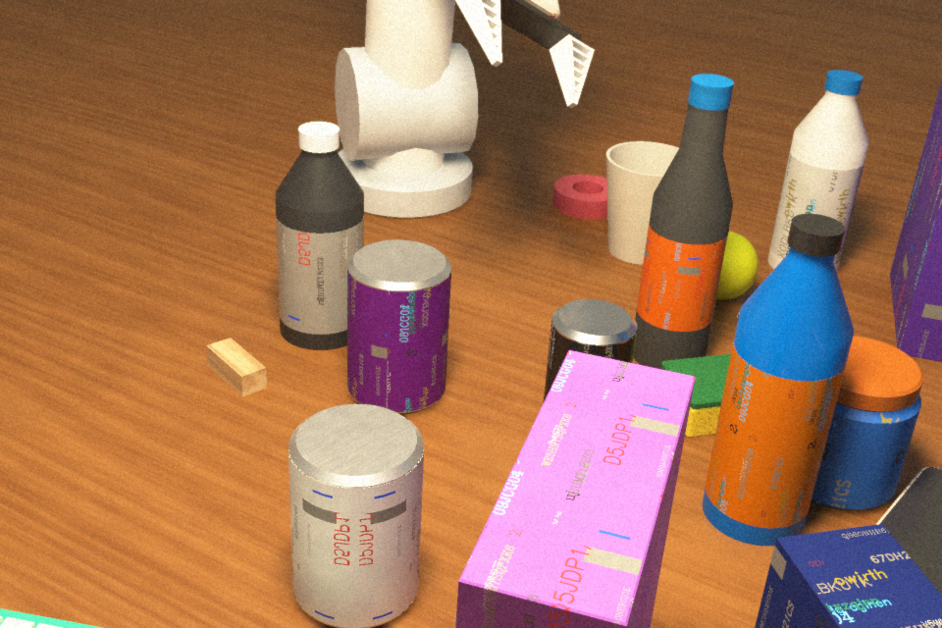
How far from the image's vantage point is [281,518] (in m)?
0.727

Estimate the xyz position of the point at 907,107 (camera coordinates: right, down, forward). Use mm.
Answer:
(576, -273, 1502)

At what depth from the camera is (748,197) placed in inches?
47.80

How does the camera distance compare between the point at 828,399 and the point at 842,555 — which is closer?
the point at 842,555

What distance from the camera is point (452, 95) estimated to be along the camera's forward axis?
1.091m

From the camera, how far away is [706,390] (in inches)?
32.54

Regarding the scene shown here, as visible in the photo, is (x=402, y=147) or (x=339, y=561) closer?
(x=339, y=561)

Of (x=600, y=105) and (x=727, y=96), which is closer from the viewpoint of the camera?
(x=727, y=96)

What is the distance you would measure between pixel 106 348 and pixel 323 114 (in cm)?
55.5

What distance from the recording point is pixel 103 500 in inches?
28.85

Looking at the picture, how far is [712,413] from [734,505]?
110 mm

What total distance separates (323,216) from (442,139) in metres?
0.293

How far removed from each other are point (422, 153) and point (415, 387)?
0.368 meters

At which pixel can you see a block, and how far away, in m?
(236, 367), 0.844 m

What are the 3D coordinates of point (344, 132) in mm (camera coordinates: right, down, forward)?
(-126, -181, 1137)

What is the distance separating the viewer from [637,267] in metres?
1.059

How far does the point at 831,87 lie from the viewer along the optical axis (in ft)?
3.234

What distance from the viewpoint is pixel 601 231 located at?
44.21 inches
